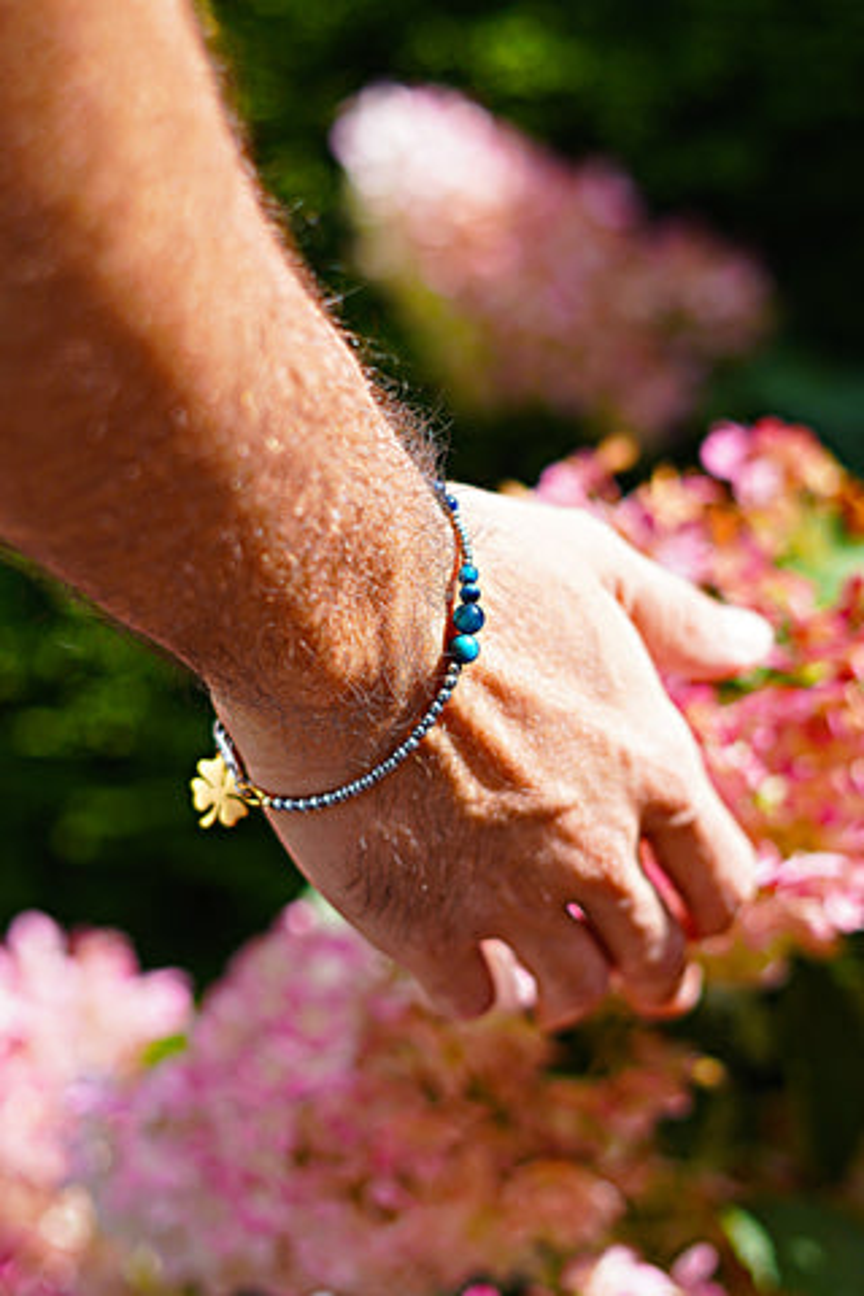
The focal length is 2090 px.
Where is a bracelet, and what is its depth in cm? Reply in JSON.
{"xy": [463, 649], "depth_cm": 37.1}
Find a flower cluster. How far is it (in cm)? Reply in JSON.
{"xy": [538, 268], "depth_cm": 84.4}
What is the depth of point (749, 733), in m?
0.433
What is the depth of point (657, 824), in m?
0.407
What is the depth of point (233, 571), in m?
0.337
